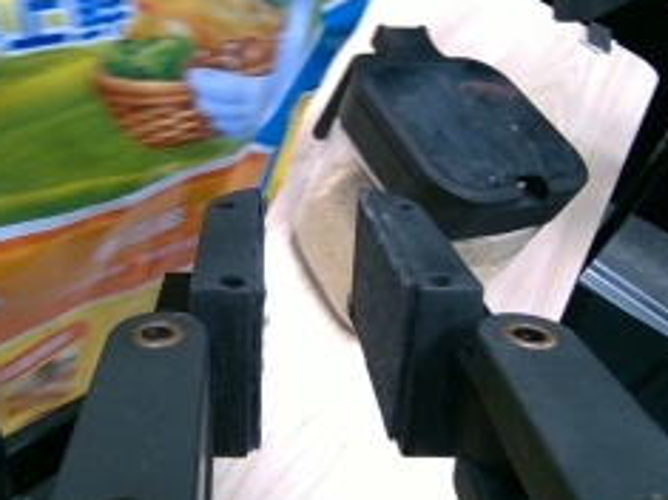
excess range of the surface at (75, 288) relative to the surface at (461, 359): 0.021 m
the surface at (618, 254)/the surface at (271, 55) farther from lens: The surface at (618, 254)
the surface at (646, 83) depth (from camera): 0.526 m
the surface at (171, 4) camera distance: 0.081 m
the surface at (106, 421) depth: 0.057 m
the surface at (646, 83) distance from the surface at (461, 359): 0.526 m
